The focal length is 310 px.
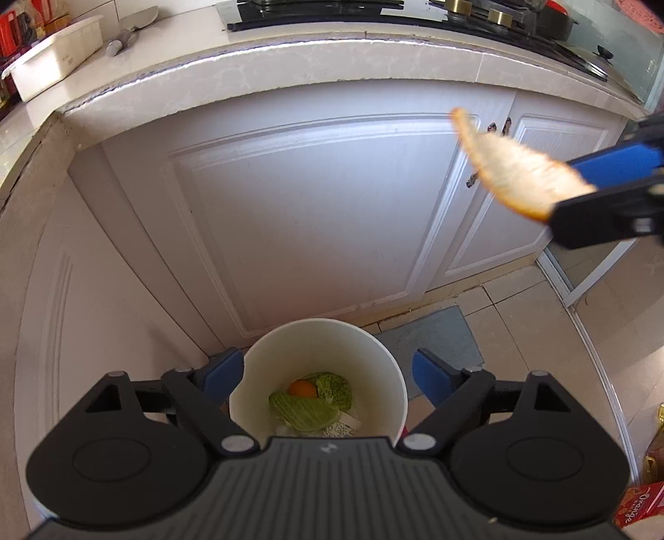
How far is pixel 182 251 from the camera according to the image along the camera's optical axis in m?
0.447

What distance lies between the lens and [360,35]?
0.221m

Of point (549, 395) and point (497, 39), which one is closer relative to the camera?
point (549, 395)

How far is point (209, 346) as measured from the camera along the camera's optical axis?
2.427ft

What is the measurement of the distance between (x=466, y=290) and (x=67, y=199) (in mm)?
1134

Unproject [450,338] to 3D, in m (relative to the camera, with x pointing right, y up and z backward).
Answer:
(0.397, -0.193, -0.947)

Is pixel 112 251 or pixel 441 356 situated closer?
pixel 112 251

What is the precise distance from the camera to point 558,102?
1.299 feet

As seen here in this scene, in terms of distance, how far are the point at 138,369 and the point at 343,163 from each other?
0.413 metres

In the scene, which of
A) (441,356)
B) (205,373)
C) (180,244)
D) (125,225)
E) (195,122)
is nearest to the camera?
(205,373)

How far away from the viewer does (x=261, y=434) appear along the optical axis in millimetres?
460

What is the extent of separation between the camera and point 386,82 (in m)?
0.307

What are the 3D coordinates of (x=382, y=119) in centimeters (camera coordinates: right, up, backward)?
(6.9, 20.5, -35.8)

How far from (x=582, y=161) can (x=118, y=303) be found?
49.9 centimetres

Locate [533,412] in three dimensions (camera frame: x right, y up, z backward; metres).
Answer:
(0.053, -0.035, -0.062)

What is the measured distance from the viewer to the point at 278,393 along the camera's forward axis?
0.583 meters

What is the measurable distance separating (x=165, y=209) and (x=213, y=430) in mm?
385

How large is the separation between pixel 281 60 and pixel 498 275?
1122 mm

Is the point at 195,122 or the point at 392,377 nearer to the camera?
the point at 195,122

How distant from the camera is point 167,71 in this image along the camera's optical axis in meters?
0.191

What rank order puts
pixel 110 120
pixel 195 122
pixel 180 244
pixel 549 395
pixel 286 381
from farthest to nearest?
pixel 286 381 → pixel 180 244 → pixel 195 122 → pixel 110 120 → pixel 549 395

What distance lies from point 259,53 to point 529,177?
0.235 meters

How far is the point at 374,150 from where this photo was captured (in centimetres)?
40.1
